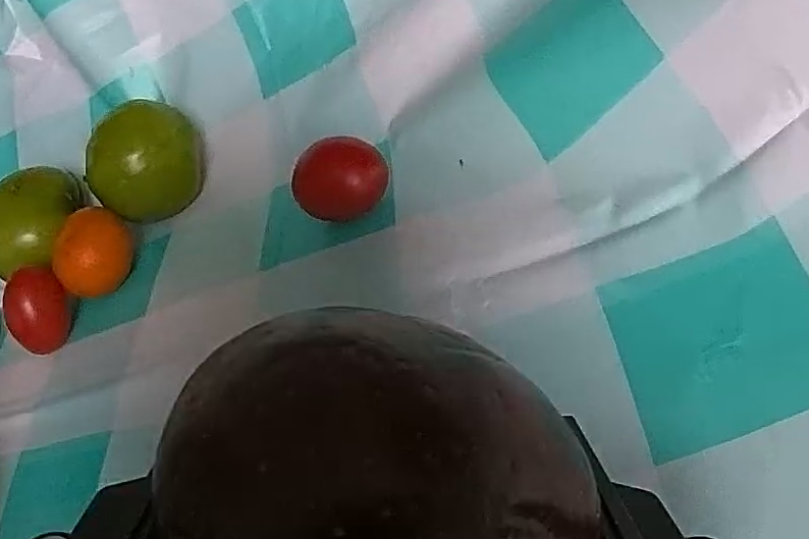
[request] If the teal-and-white checked cloth at pixel (756, 27) were knocked straight sideways toward the closer of the photo's left and right edges, which edge would it head for, left or right?
[A] left
[B] right
[reply] B
[request] If the image were flipped only top to bottom, which side of the red tomato at pixel (342, 173) would the green round fruit at pixel (145, 155) be on, left or right?
[A] right
[B] left
[reply] B
[request] If a scanner bar swept this photo starting at its right side, which would it pass over sooner, the red tomato at pixel (342, 173) or the green round fruit at pixel (145, 155)?
[A] the red tomato
[B] the green round fruit
[reply] A
[request] If an object sitting exactly at the photo's centre swapped places with the teal-and-white checked cloth at pixel (756, 27), which way would that object move, right or left?
[A] right
[B] left
[reply] A
